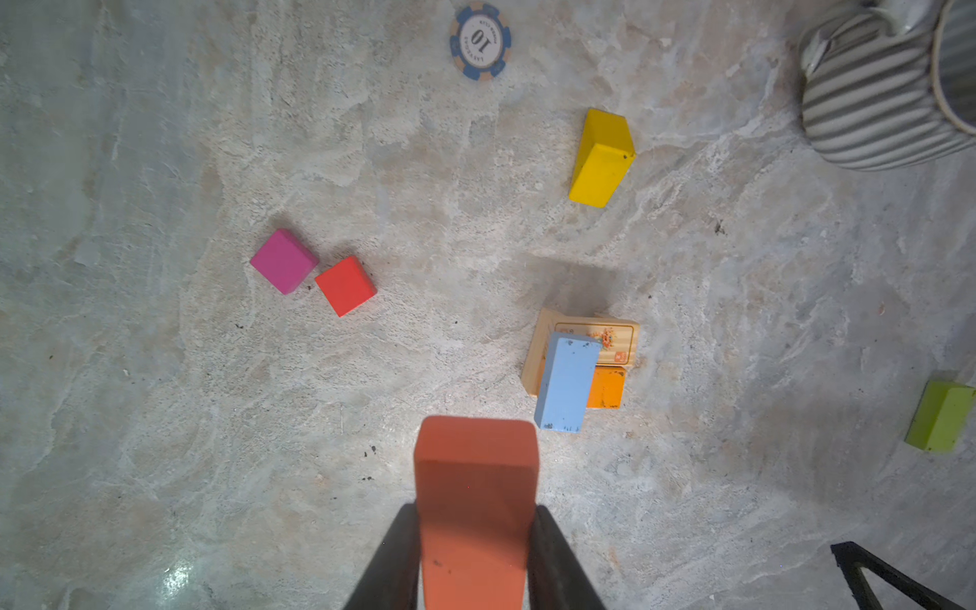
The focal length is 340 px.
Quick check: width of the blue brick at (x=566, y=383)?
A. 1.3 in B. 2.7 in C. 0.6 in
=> A
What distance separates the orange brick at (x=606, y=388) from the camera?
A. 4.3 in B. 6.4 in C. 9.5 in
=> C
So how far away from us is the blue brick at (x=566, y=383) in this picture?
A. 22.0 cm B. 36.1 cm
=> A
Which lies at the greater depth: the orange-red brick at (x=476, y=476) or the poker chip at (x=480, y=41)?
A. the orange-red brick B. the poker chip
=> B
